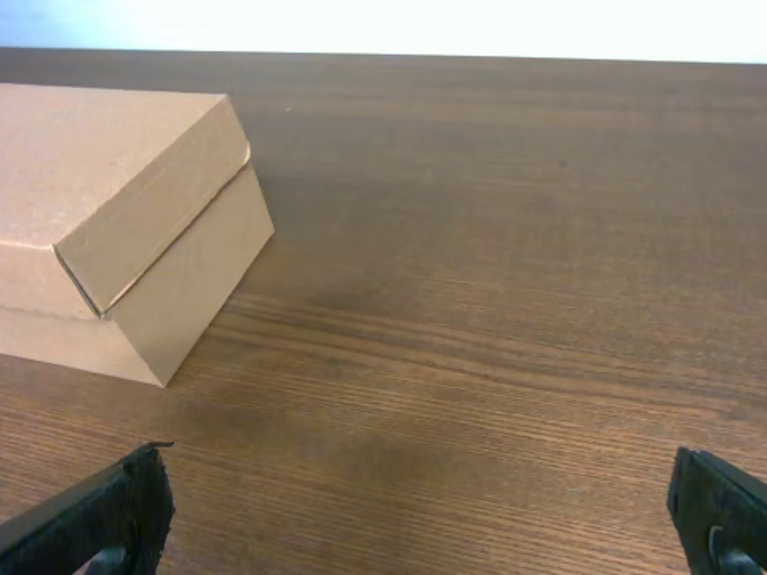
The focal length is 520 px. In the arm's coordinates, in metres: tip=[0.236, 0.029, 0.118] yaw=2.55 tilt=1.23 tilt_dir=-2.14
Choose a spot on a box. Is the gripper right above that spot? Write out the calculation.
Box: at (98, 229)
Spot straight below the gripper: below the picture
Error right in the picture ≈ -0.142 m
Error up in the picture ≈ 0.129 m
Picture right, in the arm's axes = (cos(yaw), sin(yaw)) = (cos(2.55), sin(2.55)) = (-0.830, 0.558)
Picture up, in the arm's axes = (-sin(yaw), cos(yaw)) = (-0.558, -0.830)
Move = error right × picture right + error up × picture up = -0.142 × (-0.830, 0.558) + 0.129 × (-0.558, -0.830) = (0.046, -0.186) m
Goal = tip + move = (0.236, 0.029) + (0.046, -0.186) = (0.282, -0.157) m
Length of the move = √(0.046² + (-0.186)²) = 0.192 m
Lined up (within 0.02 m)? 0.192 ≥ 0.02, so no
